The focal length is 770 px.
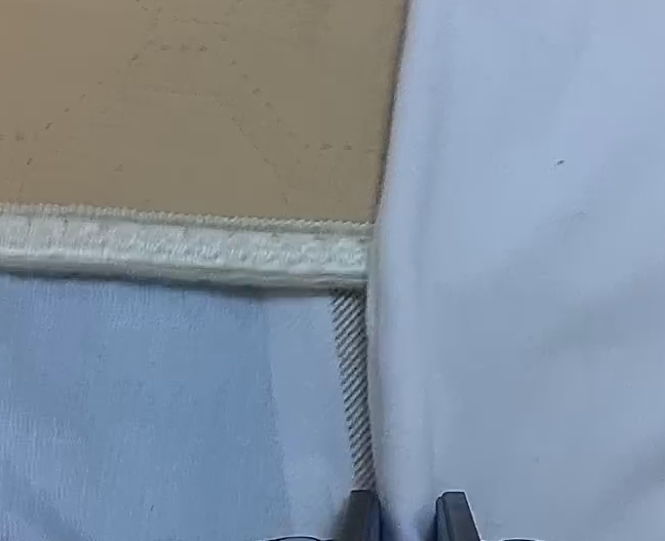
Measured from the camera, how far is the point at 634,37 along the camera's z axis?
0.726 ft

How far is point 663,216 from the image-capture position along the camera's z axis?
0.608 feet

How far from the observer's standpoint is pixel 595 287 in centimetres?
17.7

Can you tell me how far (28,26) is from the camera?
223mm

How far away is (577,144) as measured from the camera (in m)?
0.194

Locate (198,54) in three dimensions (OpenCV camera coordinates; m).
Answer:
(-0.040, -0.064, 0.220)

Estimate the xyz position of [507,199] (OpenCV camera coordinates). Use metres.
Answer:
(0.042, -0.018, 0.184)

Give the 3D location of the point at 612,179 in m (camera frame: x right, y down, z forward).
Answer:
(0.071, -0.024, 0.188)

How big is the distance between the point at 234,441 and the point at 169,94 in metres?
0.100

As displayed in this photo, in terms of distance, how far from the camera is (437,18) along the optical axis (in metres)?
0.217

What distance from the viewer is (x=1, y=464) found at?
0.563 ft

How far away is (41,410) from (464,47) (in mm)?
151

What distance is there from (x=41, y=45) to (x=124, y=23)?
0.027 metres

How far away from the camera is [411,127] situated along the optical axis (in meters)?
0.194

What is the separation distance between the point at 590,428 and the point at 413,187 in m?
0.071

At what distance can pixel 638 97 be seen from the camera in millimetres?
211

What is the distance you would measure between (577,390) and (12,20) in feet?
0.658
